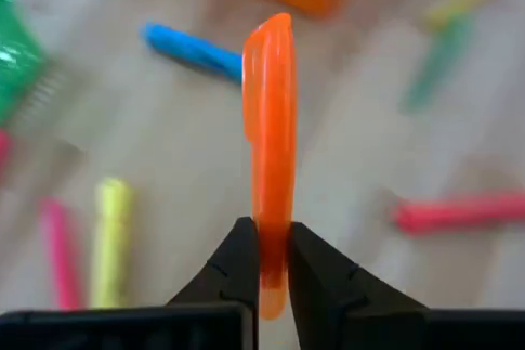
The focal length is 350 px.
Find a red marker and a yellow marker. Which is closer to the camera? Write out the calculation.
Red marker: pixel (420, 217), depth: about 21.7 cm
Yellow marker: pixel (115, 194), depth: about 24.0 cm
Depths: 21.7 < 24.0
Closer: red marker
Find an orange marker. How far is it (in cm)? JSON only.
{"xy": [268, 85], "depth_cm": 9.1}
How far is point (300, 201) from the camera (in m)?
0.239
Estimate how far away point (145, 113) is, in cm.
26.5
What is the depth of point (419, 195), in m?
0.232
